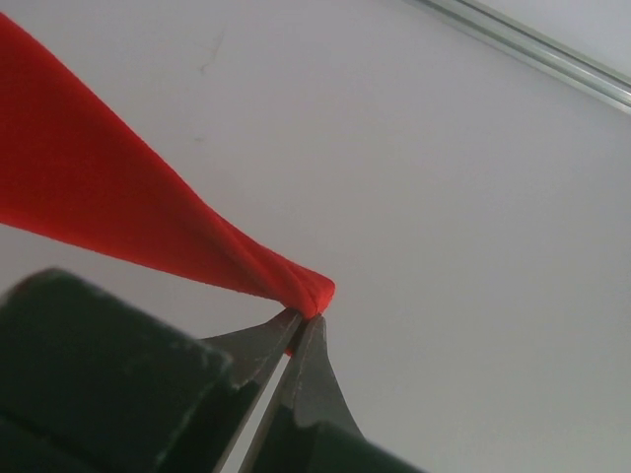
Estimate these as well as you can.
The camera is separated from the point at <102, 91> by 437 millimeters.
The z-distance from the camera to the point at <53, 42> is 445 millimeters.
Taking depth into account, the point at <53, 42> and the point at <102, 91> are 86 millimeters apart.
